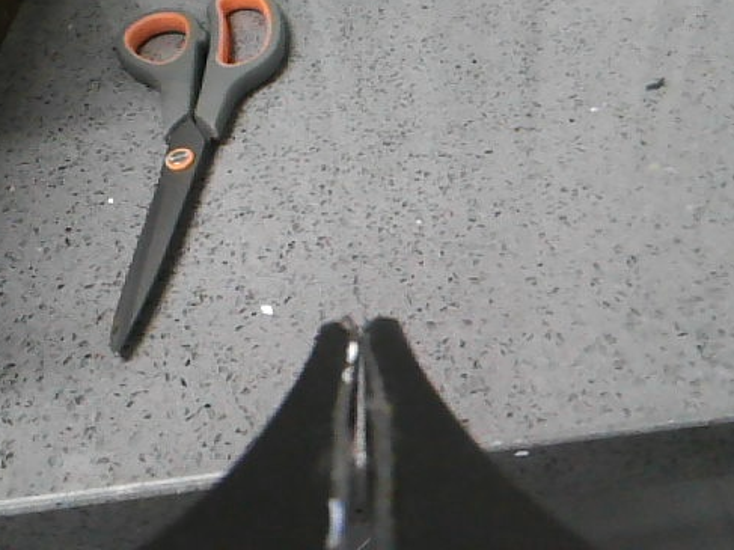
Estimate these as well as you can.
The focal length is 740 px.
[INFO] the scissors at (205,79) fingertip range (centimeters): 22
